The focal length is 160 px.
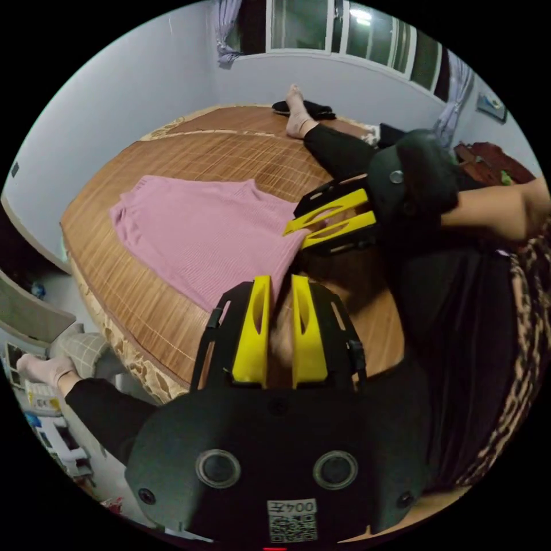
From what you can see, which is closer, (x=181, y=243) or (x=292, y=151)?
(x=181, y=243)

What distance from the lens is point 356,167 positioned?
35.1 cm

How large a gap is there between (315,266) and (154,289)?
326 millimetres

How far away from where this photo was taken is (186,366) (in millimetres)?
221

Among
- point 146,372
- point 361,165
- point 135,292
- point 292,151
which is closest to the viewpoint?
point 146,372

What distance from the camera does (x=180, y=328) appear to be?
24.6 centimetres

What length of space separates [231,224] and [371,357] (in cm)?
37.9

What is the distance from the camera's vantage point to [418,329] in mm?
232

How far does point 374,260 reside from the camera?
1.091 feet

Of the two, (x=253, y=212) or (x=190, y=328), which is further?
(x=253, y=212)

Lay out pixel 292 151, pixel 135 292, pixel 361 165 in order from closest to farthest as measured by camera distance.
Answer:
pixel 135 292
pixel 361 165
pixel 292 151

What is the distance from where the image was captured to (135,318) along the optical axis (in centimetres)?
24.1

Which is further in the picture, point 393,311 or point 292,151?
point 292,151

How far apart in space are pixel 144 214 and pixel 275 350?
0.470m

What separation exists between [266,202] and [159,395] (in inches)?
17.63

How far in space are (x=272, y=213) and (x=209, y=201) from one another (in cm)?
16.0

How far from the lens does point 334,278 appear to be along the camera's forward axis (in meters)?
0.304

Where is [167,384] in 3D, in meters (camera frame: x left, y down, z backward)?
(0.191, 0.179, -0.207)

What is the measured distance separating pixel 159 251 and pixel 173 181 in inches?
10.36

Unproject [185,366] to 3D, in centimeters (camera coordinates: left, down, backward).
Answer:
(15.4, 14.3, -22.1)

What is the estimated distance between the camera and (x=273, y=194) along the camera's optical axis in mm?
387

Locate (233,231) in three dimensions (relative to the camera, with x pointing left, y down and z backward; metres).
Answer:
(0.088, -0.097, -0.310)

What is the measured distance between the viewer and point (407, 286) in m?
0.268
